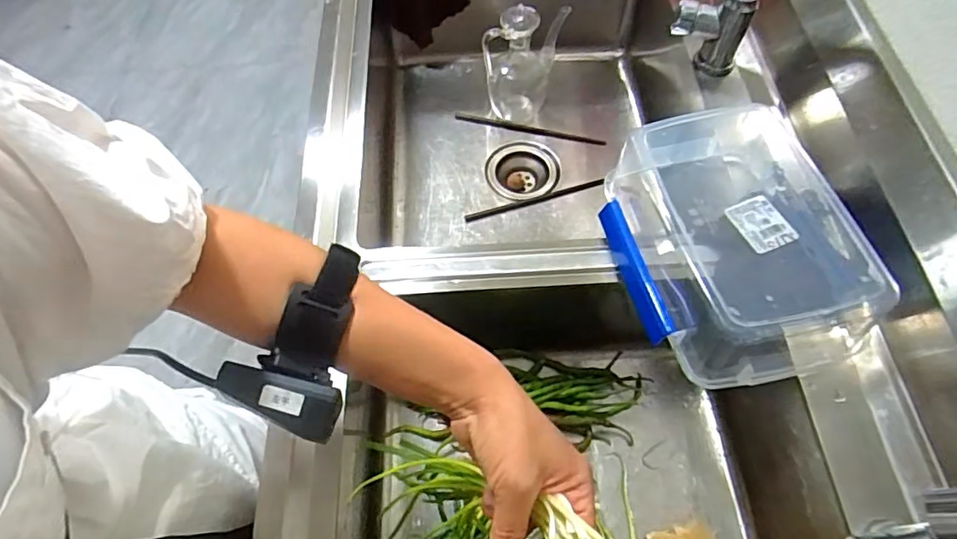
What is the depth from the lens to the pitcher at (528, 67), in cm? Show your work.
Opposite edges: (532, 6), (498, 118)
Actual size across the line of sight ≈ 17.6 cm
Size in pixels = √((532 - 498)² + (118 - 6)²) = 117 px
Focal length ≈ 560 px
Depth = focal length × actual size / size in pixels = 560 × 17.6 / 117 = 84.2 cm
